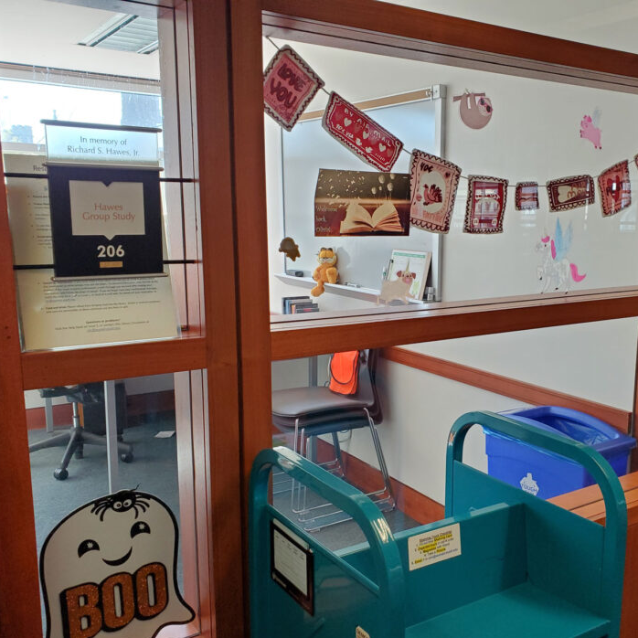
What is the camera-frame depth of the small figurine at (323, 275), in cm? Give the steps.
Opposite edges: (323, 247), (317, 297)
Physical size across the line of sight ≈ 10.1 cm
Size in pixels = √((323 - 317)² + (297 - 247)²) = 50 px
Focal length ≈ 700 px
Distance = focal length × physical size / size in pixels = 700 × 10.1 / 50 = 141.4 cm
